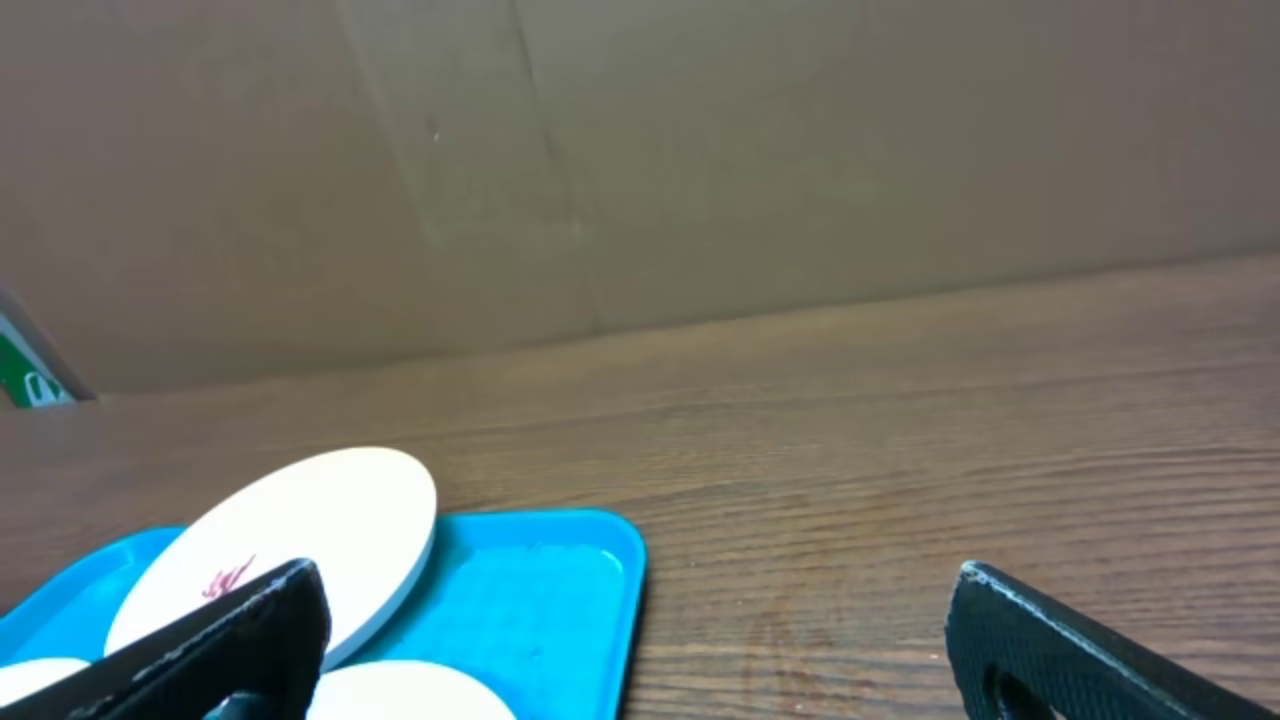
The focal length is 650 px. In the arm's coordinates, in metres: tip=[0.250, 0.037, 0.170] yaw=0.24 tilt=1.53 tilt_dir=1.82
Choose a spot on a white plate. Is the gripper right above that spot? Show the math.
White plate: at (303, 529)
Where the gripper would land: below the picture
Offset right in the picture ~ -0.262 m
Offset up in the picture ~ 0.261 m
Picture right, in the arm's axes = (cos(yaw), sin(yaw)) = (cos(0.24), sin(0.24)) = (0.971, 0.238)
Picture up, in the arm's axes = (-sin(yaw), cos(yaw)) = (-0.238, 0.971)
Move = offset right * picture right + offset up * picture up = -0.262 * (0.971, 0.238) + 0.261 * (-0.238, 0.971) = (-0.317, 0.191) m
Goal = tip + move = (0.250, 0.037) + (-0.317, 0.191) = (-0.067, 0.228) m
Length of the move = sqrt((-0.317)**2 + 0.191**2) = 0.370 m
Lined up (within 0.02 m)? 0.370 >= 0.02, so no
